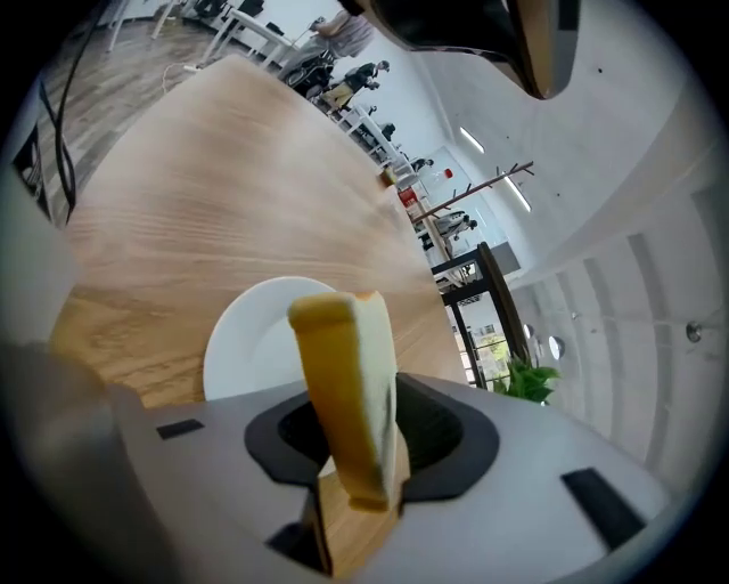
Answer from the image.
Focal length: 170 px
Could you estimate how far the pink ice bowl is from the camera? I don't see any pink ice bowl in this image.
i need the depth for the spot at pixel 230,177 12.1 centimetres
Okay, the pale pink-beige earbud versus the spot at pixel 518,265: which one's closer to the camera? This image doesn't seem to have a pale pink-beige earbud in it.
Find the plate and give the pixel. 245,341
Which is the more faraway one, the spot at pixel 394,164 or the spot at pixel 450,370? the spot at pixel 394,164
